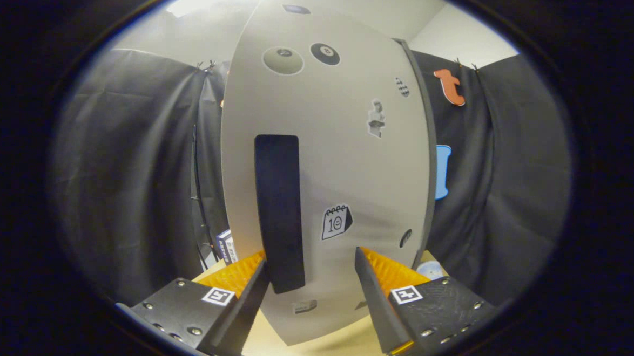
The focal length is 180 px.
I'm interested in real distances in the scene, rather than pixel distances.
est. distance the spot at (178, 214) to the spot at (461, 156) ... 1.526 m
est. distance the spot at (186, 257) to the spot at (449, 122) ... 1.658 m
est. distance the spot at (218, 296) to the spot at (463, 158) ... 1.074 m
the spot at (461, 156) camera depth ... 0.707 m
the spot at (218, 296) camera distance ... 0.062 m
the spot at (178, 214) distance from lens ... 0.685 m
